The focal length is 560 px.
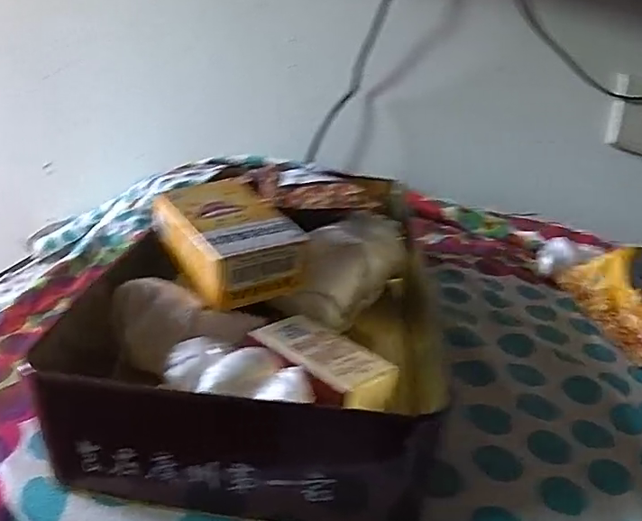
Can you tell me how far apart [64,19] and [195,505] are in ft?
2.447

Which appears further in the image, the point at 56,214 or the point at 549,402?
the point at 56,214

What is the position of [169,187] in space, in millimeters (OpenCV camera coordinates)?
(-146, -76, 527)

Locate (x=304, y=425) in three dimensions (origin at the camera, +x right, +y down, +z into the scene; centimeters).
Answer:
(-0.5, 5.2, 17.0)

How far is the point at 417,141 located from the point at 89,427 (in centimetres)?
51.6

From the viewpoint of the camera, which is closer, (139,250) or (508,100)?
(139,250)

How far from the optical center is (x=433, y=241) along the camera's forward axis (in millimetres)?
508

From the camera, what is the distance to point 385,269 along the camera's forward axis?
344 mm

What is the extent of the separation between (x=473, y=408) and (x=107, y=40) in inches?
26.60

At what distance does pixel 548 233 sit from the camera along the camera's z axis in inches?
20.49

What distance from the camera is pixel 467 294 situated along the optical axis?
15.82 inches

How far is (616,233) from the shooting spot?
57.4 centimetres

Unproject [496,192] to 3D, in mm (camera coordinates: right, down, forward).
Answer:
(195, -83, 606)

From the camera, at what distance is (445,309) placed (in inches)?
14.68

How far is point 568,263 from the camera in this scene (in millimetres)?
433

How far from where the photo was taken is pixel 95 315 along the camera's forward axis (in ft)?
0.809

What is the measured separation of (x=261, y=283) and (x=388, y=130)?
0.398 m

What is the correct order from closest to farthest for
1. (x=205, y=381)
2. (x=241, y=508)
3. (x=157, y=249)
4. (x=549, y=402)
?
(x=241, y=508)
(x=205, y=381)
(x=549, y=402)
(x=157, y=249)

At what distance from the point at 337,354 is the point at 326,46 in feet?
1.566

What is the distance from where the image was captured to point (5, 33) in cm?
72.2

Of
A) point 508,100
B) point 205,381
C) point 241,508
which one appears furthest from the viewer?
point 508,100

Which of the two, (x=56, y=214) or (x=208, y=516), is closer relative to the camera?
(x=208, y=516)
